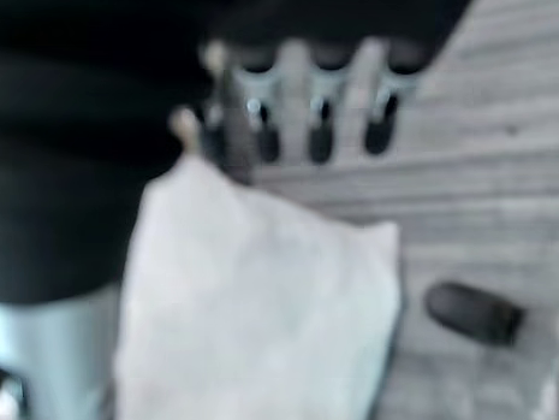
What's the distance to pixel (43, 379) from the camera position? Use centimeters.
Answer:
Around 9.2 centimeters.
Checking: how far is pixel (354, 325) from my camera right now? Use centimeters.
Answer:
It's about 41.3 centimeters away.
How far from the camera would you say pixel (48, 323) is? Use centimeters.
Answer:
8.5 centimeters or so.
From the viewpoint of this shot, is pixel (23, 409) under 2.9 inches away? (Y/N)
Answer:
N
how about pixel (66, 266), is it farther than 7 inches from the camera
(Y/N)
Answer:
N
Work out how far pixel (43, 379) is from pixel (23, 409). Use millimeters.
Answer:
Around 12 millimeters, point to point.
